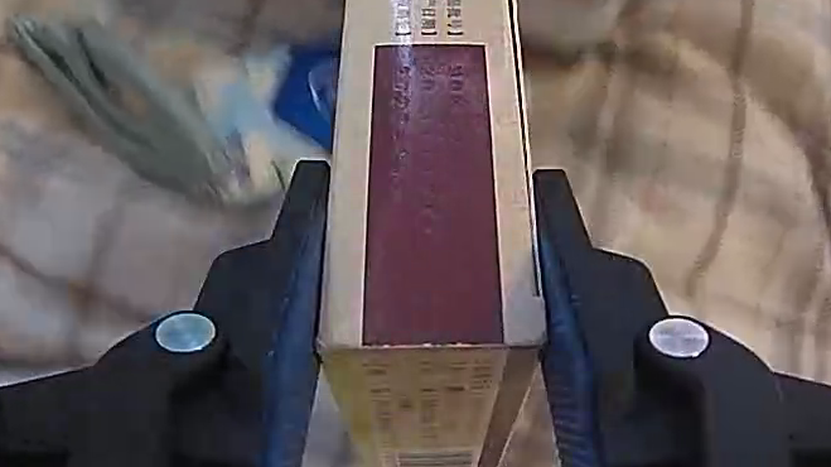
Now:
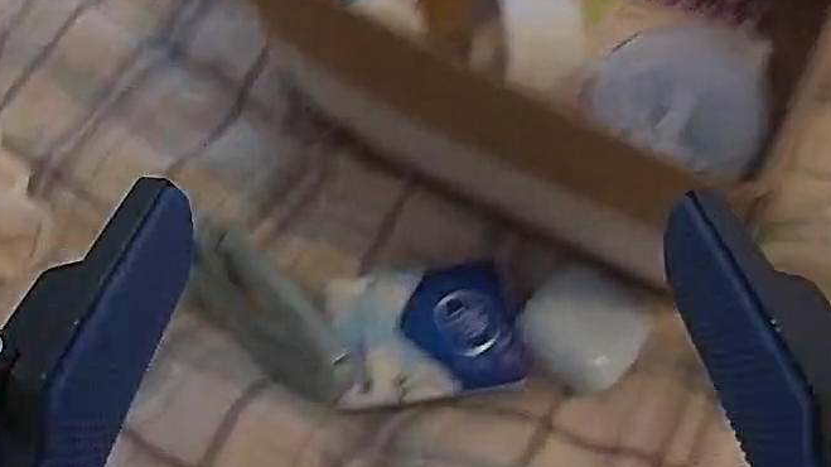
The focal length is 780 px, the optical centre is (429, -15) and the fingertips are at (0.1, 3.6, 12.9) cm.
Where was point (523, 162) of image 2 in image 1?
out of view
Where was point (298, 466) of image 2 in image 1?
[183, 271]
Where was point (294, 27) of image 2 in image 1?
out of view
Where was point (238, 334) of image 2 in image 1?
[111, 141]
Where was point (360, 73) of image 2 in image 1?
out of view
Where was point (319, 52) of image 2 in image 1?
out of view
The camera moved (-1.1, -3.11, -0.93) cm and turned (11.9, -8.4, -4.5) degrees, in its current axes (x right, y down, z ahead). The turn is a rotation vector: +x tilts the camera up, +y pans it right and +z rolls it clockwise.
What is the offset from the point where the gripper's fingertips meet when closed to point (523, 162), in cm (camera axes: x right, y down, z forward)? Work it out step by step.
Same point in image 1: out of view, so can't triangulate
Depth by eye ≈ 26.4 cm
Right of the camera ≈ 3.3 cm
Down from the camera ≈ 6.1 cm
Offset = (right, down, depth) - fingertips = (3.3, 6.1, 26.4) - (0.1, 3.6, 12.9) = (3.2, 2.5, 13.5) cm
Would closing now pinch that exact spot? no
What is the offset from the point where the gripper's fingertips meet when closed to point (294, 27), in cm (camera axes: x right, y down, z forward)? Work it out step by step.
Same point in image 1: out of view, so can't triangulate
Depth by eye ≈ 30.4 cm
Right of the camera = (x - centre x) · depth / focal length = (294 - 429) · 30.4 / 780 = -5.3 cm
Down from the camera = (y - centre y) · depth / focal length = (27 - (-15)) · 30.4 / 780 = 1.6 cm
Offset = (right, down, depth) - fingertips = (-5.3, 1.6, 30.4) - (0.1, 3.6, 12.9) = (-5.4, -2.0, 17.5) cm
Would closing now pinch that exact spot? no
